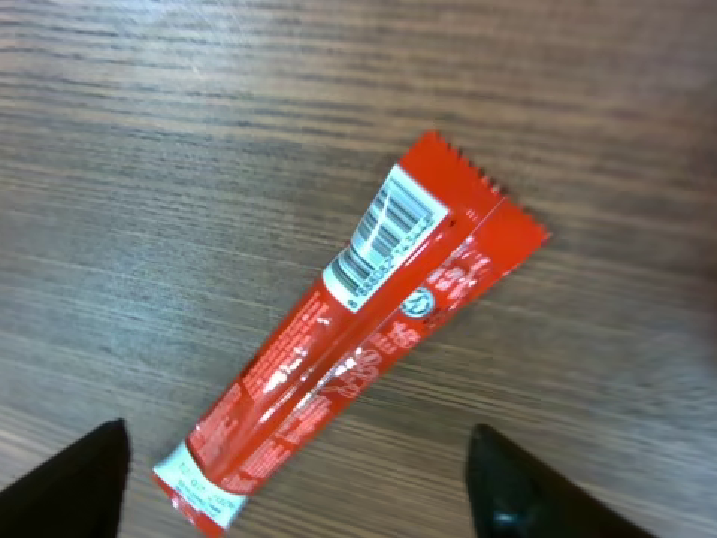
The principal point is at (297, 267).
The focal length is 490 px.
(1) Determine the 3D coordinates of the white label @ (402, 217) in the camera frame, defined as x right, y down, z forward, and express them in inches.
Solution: 0.9, -0.5, 4.4
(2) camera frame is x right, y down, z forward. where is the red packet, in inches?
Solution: 1.3, -0.3, 4.3
